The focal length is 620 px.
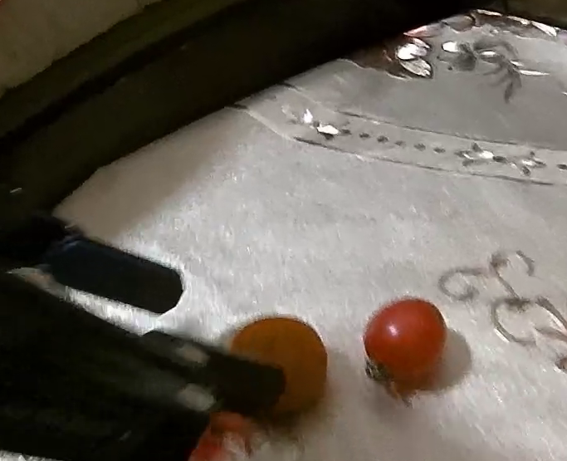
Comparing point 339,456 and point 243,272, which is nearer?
point 339,456

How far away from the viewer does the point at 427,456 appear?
0.183 metres

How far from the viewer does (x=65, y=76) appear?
0.982 ft

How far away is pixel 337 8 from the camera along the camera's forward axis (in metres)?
0.390

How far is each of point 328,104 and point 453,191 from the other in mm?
103

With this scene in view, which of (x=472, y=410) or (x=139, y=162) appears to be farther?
(x=139, y=162)

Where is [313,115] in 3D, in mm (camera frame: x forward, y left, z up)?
(339, -15, 64)

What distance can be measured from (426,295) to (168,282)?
98 mm

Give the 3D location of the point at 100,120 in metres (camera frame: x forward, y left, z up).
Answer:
(0.313, 0.096, 0.061)

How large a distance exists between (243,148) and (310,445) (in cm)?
17.7

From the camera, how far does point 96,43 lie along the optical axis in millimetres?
305

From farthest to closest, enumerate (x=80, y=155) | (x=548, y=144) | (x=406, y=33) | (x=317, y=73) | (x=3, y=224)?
1. (x=406, y=33)
2. (x=317, y=73)
3. (x=80, y=155)
4. (x=548, y=144)
5. (x=3, y=224)

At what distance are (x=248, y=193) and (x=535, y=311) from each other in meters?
0.149

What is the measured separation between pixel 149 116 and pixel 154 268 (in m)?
0.153

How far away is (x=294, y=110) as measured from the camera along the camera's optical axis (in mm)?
344

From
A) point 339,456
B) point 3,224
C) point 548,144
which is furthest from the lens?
point 548,144

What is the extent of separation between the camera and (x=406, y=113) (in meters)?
0.330

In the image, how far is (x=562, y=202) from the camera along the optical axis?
254 mm

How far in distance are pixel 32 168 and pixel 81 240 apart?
0.438ft

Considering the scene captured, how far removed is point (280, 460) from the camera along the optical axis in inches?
7.65

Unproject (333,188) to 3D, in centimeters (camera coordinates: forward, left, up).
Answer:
(29.3, -2.3, 2.0)

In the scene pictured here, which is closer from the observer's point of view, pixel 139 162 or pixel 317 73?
pixel 139 162

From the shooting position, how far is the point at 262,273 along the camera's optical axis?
0.262 metres
